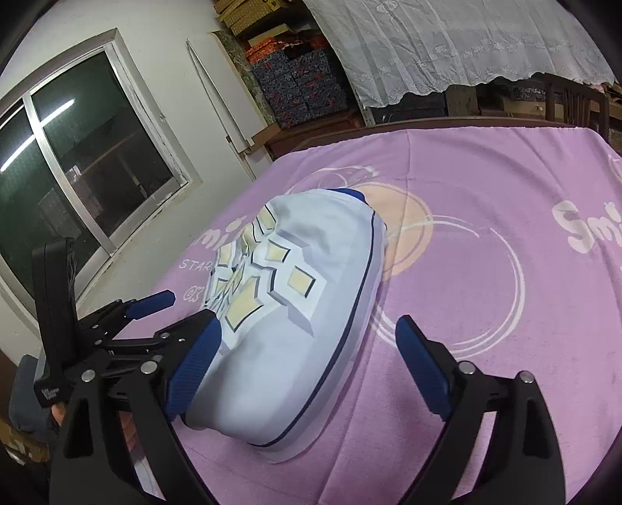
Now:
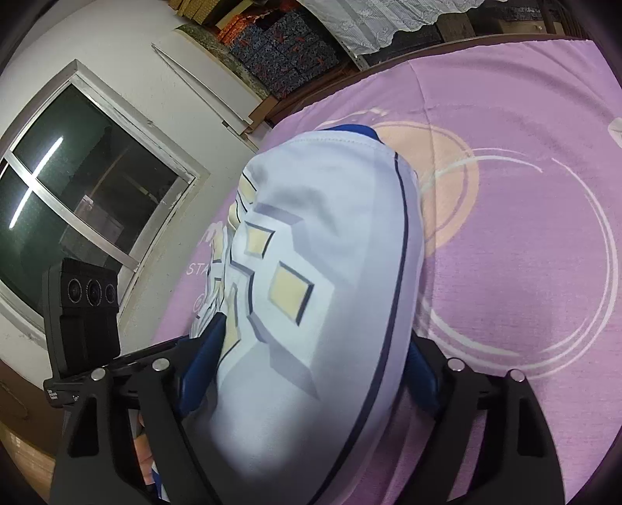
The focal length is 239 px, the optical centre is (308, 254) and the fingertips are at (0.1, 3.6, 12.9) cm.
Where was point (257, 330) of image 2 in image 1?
[278, 299]
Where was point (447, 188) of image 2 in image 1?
[407, 239]
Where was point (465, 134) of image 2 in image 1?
[430, 203]
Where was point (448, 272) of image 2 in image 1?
[396, 291]
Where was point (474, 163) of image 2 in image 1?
[431, 225]
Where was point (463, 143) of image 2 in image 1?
[427, 209]
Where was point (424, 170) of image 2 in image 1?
[393, 225]
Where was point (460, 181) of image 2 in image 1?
[417, 236]
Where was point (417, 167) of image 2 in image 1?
[388, 222]
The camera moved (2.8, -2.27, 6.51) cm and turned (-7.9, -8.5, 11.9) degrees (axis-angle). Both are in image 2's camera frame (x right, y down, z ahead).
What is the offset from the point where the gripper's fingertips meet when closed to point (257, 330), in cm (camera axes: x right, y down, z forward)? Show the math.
Match in image 1: (278, 299)
Lens distortion: small
With the camera's turn undone = (278, 299) rotated by (7.9, 8.5, -11.9) degrees = (320, 267)
Disparity in x = 320 - 257 = 63 px
Pixels from centre = 320 - 308 = 12 px
Depth = (focal length * move right - pixels from centre * move ahead) / disparity = (239 * 2.8 - 12 * 6.51) / 63 = (669.2 - 78.12) / 63 = 591.08 / 63 = 9.4 cm
Right of the camera: about -2.1 cm
Down from the camera: about 3.1 cm
Offset = (right, down, depth) - fingertips = (-2.1, 3.1, 9.4) - (0.1, 3.6, 12.9) = (-2.2, -0.5, -3.5) cm
Between the fingers? maybe
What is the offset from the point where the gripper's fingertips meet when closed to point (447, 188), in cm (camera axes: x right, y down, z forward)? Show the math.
Match in image 1: (407, 239)
Lens distortion: too large to triangulate
Estimated depth: about 13.9 cm
Right of the camera: about 9.6 cm
Down from the camera: about -4.6 cm
Offset = (right, down, depth) - fingertips = (9.6, -4.6, 13.9) - (0.1, 3.6, 12.9) = (9.5, -8.2, 1.0) cm
Between the fingers? no
